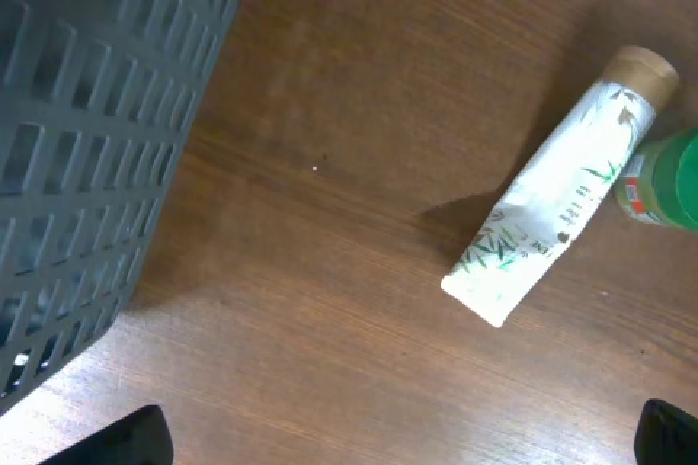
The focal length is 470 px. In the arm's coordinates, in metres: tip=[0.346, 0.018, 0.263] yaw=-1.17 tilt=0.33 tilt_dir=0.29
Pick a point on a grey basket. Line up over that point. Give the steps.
Grey basket: at (74, 77)
Spot straight below the gripper: (392, 261)
Offset right in the picture ~ -0.122 m
Offset up in the picture ~ 0.092 m
Picture right, in the arm's axes = (cos(yaw), sin(yaw)) = (cos(-1.17), sin(-1.17)) = (0.390, -0.921)
Picture up, in the arm's axes = (-sin(yaw), cos(yaw)) = (0.921, 0.390)
Move = offset right * picture right + offset up * picture up = -0.122 * (0.390, -0.921) + 0.092 * (0.921, 0.390) = (0.037, 0.148) m
New position = tip + move = (0.346, 0.018) + (0.037, 0.148) = (0.383, 0.166) m
Length of the move = sqrt(0.037**2 + 0.148**2) = 0.153 m
Lined up before the move (within 0.02 m)? 0.153 >= 0.02, so no
